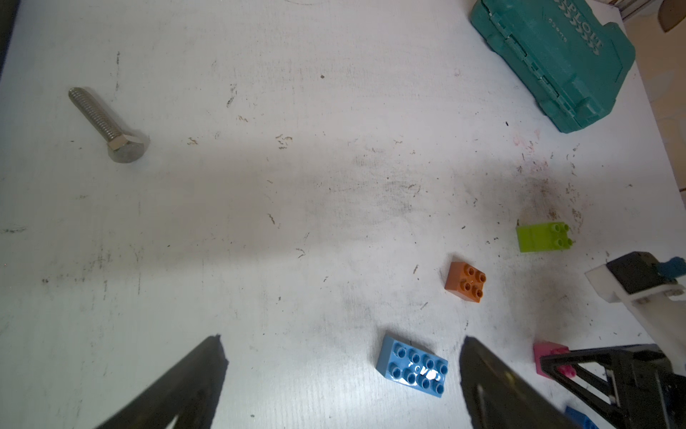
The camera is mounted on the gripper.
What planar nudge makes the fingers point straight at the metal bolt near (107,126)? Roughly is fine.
0.19 meters left, then 0.06 meters up
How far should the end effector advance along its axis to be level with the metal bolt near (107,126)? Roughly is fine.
0.14 meters
